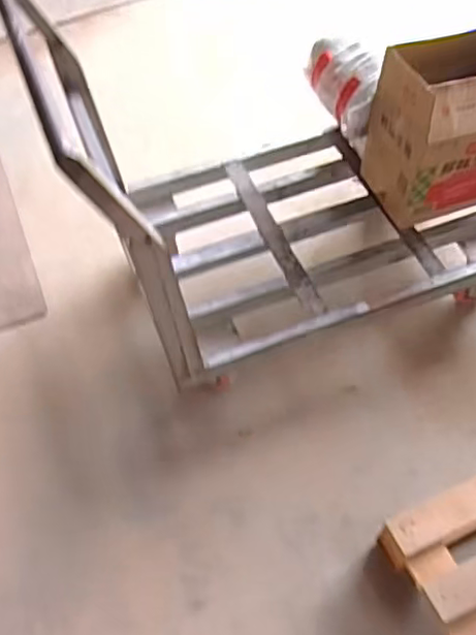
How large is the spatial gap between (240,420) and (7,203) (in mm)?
1122

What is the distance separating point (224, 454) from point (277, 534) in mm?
223

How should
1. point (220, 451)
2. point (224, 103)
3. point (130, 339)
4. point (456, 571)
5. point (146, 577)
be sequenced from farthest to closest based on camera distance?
1. point (224, 103)
2. point (130, 339)
3. point (220, 451)
4. point (146, 577)
5. point (456, 571)

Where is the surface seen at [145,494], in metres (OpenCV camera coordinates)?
(-0.213, 0.404, 1.406)

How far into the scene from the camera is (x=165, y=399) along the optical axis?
1.572 metres

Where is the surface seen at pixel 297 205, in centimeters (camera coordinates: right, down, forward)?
(18.2, -33.5, 193.6)

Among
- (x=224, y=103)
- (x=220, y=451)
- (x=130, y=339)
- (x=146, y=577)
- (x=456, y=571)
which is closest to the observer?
(x=456, y=571)

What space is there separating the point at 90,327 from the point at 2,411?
0.320 metres

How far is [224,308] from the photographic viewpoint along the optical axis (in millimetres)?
1445

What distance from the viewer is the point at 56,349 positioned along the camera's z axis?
1623mm

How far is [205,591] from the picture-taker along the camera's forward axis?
4.215 feet

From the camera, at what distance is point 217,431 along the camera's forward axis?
4.883ft

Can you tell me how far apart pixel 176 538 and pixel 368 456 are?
483 mm

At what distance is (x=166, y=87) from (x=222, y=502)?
152.2 cm

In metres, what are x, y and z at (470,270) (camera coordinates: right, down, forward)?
(0.538, -0.108, 1.460)

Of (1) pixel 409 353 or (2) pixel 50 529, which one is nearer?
(2) pixel 50 529

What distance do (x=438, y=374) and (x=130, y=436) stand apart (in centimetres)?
77.4

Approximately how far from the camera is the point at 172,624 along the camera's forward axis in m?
1.252

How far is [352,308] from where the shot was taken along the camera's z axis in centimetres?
141.1

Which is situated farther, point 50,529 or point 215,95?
point 215,95

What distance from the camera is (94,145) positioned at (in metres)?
1.429

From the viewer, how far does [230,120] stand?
2223mm
